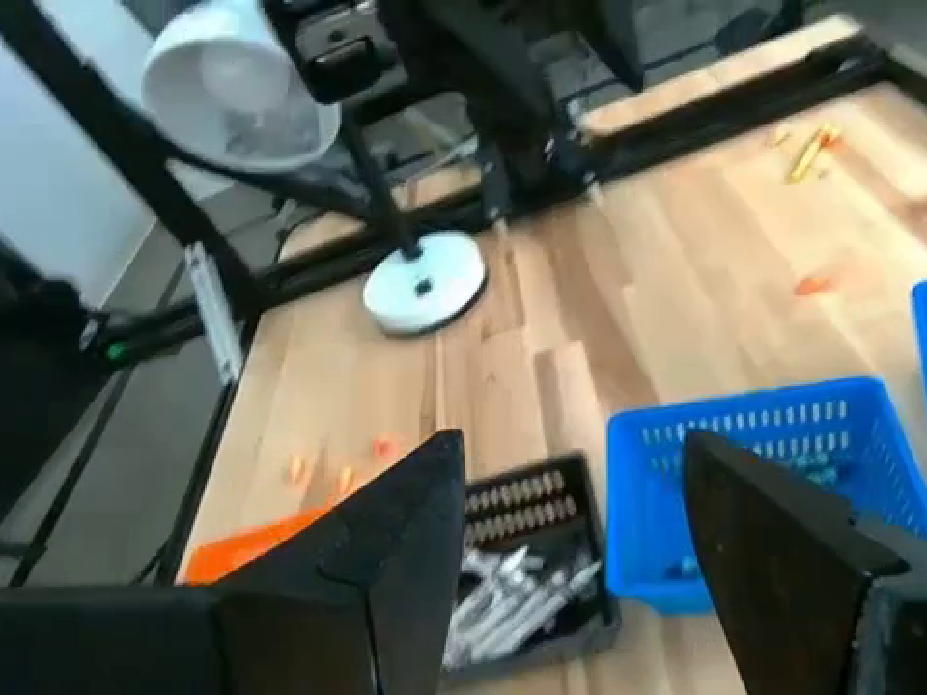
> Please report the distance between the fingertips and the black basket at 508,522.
30.9 centimetres, roughly.
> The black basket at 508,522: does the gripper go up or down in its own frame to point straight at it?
It's down in the gripper's frame.
